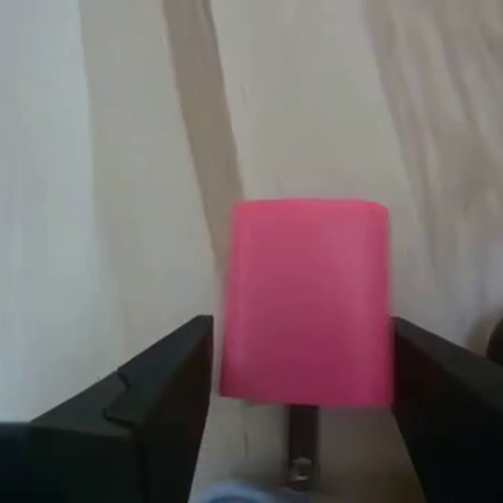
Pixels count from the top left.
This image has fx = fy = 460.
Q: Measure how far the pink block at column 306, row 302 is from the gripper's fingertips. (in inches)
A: 0.8 inches.
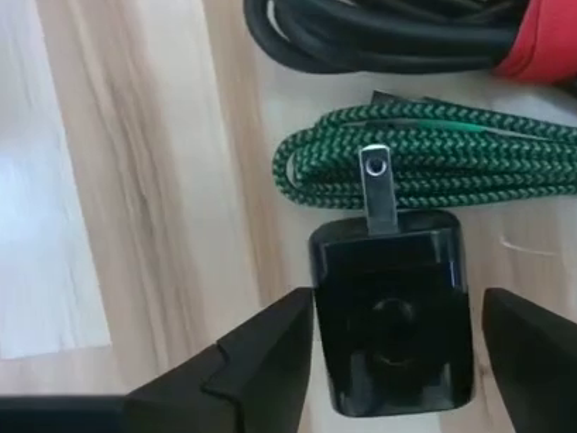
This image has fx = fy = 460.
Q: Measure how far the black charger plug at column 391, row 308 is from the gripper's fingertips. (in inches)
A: 0.6 inches.
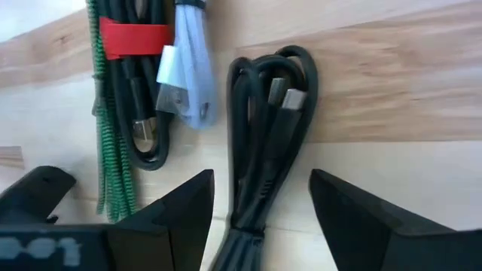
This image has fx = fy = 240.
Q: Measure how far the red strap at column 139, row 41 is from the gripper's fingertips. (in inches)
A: 3.3 inches.
